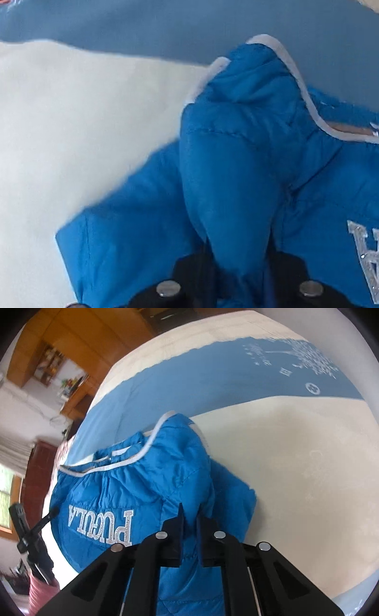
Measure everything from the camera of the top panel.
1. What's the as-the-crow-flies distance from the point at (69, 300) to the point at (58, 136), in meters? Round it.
0.11 meters or so.
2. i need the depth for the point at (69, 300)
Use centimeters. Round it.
It's 16 centimeters away.
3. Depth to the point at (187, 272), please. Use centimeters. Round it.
Looks like 9 centimeters.
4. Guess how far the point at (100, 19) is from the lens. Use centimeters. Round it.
Estimated at 27 centimeters.
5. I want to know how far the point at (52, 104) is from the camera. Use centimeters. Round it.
About 21 centimeters.
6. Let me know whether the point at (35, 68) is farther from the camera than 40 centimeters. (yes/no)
no
